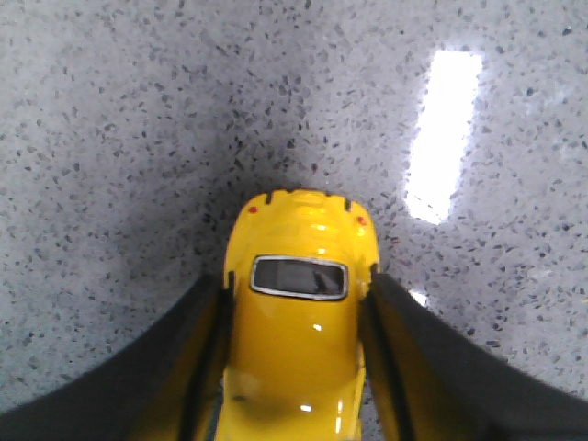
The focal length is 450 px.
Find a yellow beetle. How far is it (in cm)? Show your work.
Pixel: (300, 259)
Edge pixels: (235, 314), (358, 320)
Apparent size = √((358 - 235)² + (320 - 314)²) = 123 px
Actual size ≈ 3.2 cm
Depth = focal length × actual size / apparent size = 450 × 3.2 / 123 = 11.7 cm
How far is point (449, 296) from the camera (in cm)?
15.1
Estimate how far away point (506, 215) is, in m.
0.14
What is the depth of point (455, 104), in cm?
14.2
